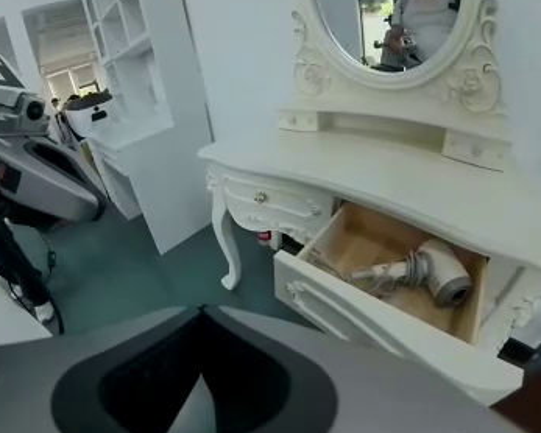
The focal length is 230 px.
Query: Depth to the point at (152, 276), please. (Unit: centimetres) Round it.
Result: The point at (152, 276) sits about 129 centimetres away.
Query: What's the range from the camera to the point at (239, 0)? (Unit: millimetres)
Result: Somewhere near 803 millimetres.
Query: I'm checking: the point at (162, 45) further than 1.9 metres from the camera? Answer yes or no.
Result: no
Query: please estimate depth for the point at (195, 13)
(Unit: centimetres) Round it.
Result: It's roughly 97 centimetres from the lens.
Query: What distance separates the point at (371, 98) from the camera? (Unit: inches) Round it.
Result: 29 inches or so.
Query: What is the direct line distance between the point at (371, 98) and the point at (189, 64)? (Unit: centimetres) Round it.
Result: Looks like 100 centimetres.
